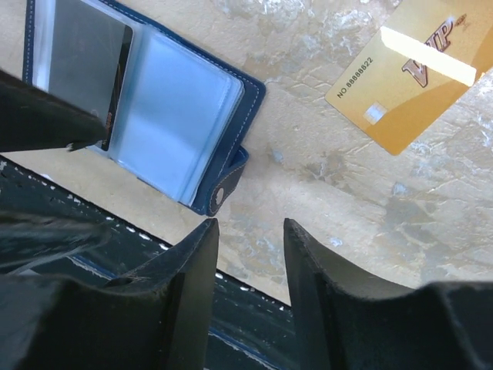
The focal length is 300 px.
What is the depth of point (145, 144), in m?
0.20
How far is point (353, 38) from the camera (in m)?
0.16
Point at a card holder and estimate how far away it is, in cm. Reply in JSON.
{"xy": [221, 159], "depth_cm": 19.6}
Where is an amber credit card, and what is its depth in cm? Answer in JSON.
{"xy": [432, 49], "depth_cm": 14.8}
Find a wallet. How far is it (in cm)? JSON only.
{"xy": [177, 109], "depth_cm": 18.7}
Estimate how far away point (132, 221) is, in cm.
25.1
